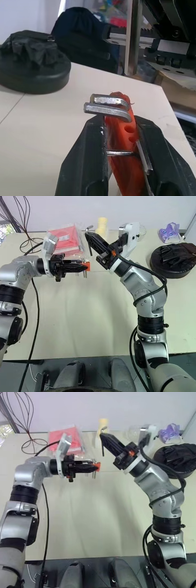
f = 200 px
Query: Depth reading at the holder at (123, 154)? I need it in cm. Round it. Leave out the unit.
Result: 7
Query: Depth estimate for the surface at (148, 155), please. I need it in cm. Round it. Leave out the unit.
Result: 7
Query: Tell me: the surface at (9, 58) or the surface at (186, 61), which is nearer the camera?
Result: surface at (186, 61)
